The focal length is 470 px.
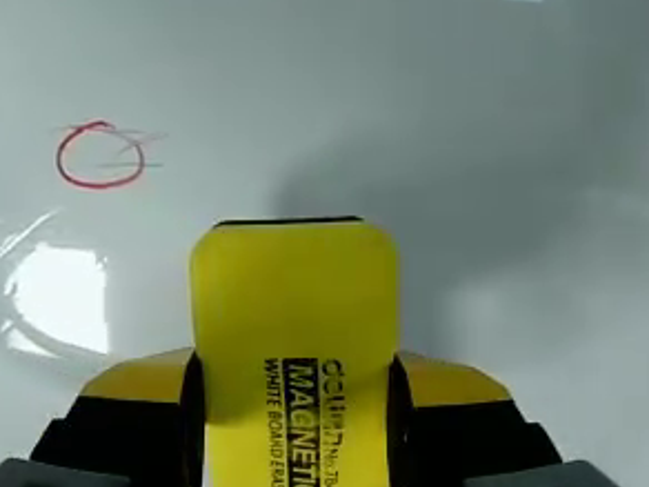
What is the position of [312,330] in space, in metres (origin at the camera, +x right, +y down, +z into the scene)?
(-0.002, 0.019, 0.100)

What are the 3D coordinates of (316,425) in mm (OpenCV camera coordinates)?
(-1, 41, 99)

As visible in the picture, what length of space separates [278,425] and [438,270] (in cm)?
9.3

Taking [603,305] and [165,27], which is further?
[603,305]

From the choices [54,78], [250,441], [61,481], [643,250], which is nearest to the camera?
[61,481]

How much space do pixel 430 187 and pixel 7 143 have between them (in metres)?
0.16

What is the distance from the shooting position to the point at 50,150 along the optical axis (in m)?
0.15

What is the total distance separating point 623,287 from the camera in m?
0.18

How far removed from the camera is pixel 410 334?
0.17m

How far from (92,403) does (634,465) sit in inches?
10.60

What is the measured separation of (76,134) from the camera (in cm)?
15.2

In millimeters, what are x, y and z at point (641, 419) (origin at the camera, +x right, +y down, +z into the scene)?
(166, 101, 195)

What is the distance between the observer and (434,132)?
6.39 inches

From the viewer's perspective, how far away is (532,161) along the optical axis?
0.549 feet

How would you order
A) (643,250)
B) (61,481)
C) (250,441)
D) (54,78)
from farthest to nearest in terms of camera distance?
(643,250)
(54,78)
(250,441)
(61,481)

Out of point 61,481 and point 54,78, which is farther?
point 54,78

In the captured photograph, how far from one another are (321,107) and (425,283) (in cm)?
7.4

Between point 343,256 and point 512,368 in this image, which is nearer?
point 343,256

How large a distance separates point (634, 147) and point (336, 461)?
0.571 feet

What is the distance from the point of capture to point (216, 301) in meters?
0.10

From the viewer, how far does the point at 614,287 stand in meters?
0.18

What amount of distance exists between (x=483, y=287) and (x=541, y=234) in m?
0.03

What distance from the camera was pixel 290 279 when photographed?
10.0cm
